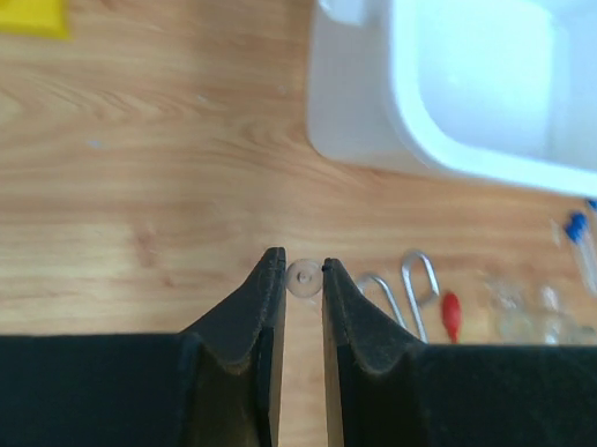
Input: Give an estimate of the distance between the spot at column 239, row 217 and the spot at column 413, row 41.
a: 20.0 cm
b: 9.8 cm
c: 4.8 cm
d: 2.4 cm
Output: a
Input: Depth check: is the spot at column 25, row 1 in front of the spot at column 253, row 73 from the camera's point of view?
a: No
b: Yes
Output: b
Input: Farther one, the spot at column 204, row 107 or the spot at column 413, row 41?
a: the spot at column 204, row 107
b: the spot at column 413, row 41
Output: a
